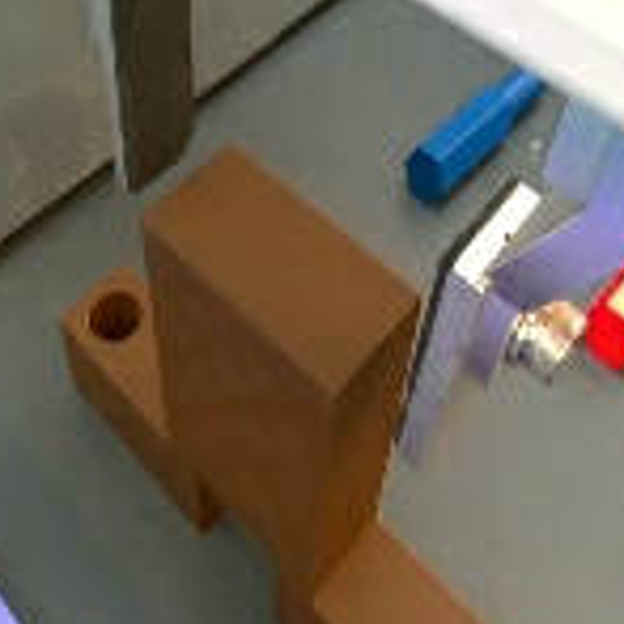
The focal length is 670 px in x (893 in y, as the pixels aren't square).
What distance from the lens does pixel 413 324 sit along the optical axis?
15.2 cm

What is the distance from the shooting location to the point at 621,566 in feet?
0.76

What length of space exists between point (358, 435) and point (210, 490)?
77 mm

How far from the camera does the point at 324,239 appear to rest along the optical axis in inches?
6.13

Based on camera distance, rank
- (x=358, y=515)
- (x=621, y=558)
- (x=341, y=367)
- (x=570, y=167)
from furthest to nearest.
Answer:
(x=621, y=558), (x=358, y=515), (x=341, y=367), (x=570, y=167)

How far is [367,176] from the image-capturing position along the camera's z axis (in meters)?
0.33

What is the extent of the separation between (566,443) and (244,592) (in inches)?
5.06

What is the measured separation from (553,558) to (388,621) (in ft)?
0.26

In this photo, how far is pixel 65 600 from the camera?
0.21m

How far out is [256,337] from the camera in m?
0.14

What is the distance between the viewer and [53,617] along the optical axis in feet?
0.66

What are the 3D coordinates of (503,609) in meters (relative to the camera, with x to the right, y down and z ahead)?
(0.062, 0.073, 0.219)

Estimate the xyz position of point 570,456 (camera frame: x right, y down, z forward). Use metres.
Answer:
(0.095, 0.040, 0.254)

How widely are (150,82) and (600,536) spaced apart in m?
0.19

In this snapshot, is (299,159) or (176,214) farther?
(299,159)

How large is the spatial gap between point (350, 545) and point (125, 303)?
0.359 ft

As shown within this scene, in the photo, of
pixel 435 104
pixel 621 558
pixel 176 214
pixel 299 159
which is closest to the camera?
pixel 176 214

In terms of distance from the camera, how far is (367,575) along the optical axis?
0.19 metres

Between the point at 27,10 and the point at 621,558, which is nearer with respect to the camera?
the point at 621,558

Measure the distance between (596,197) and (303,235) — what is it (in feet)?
0.23

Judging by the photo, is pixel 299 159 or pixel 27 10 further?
pixel 299 159

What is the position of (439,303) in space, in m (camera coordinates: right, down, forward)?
(0.022, -0.001, 0.118)

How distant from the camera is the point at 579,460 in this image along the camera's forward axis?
9.98 inches
